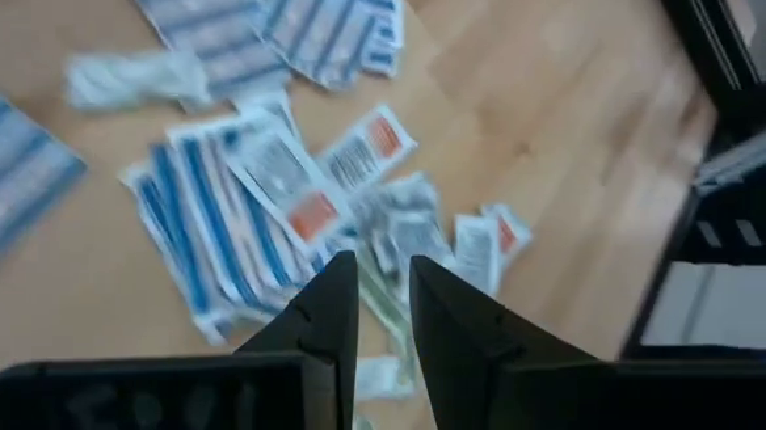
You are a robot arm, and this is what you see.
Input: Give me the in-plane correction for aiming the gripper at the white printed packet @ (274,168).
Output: 0.046 meters left, then 0.000 meters up
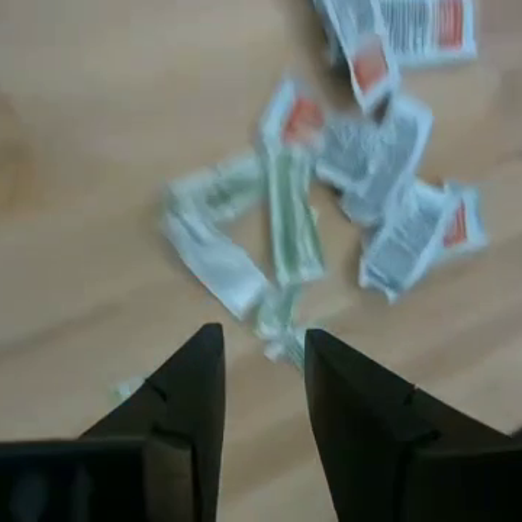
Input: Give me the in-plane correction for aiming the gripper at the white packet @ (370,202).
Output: 0.056 meters right, then 0.008 meters up
